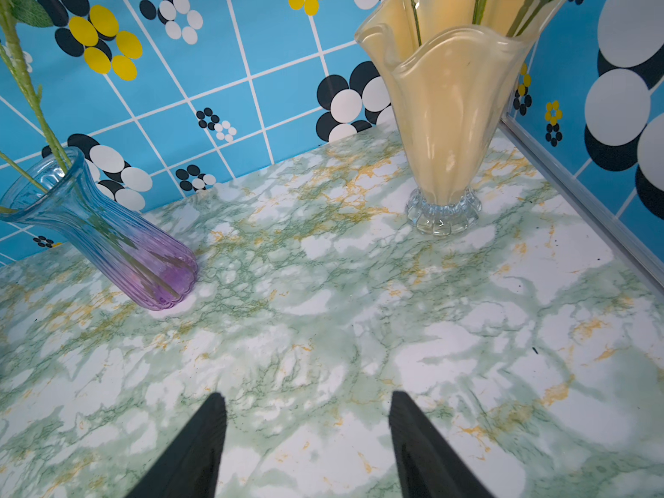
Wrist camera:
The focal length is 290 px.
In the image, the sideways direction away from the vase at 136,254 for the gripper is right.
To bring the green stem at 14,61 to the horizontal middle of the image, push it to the right.
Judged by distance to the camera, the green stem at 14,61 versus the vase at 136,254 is closer.
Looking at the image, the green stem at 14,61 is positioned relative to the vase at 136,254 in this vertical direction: up.
